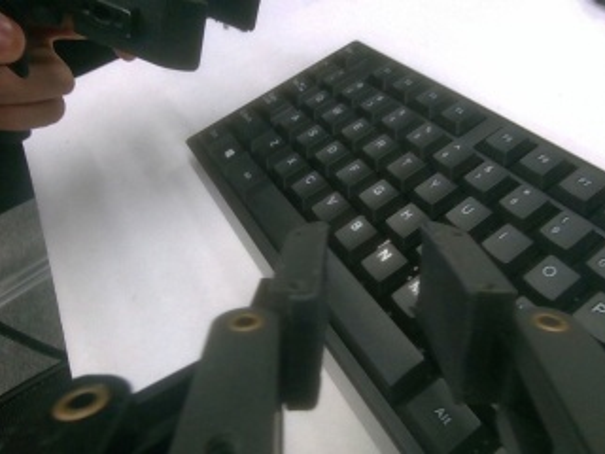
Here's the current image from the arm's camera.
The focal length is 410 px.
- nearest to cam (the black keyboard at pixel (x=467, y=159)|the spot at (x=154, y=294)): black keyboard at pixel (x=467, y=159)
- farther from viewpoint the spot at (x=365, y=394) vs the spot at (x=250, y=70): spot at (x=250, y=70)
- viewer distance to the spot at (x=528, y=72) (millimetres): 231
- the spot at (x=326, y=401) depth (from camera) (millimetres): 148
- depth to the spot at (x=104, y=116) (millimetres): 324
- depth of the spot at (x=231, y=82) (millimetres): 309
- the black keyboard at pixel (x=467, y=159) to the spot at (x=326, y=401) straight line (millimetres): 114
